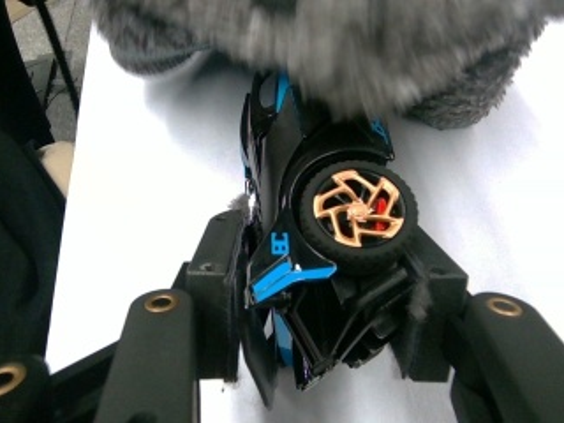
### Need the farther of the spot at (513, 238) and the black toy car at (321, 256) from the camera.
the spot at (513, 238)

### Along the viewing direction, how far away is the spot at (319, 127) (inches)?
2.9 inches

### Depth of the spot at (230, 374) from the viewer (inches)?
2.8 inches

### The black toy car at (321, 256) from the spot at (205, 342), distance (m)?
0.027 meters

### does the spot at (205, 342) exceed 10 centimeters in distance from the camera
no

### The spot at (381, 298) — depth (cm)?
6.5 centimeters

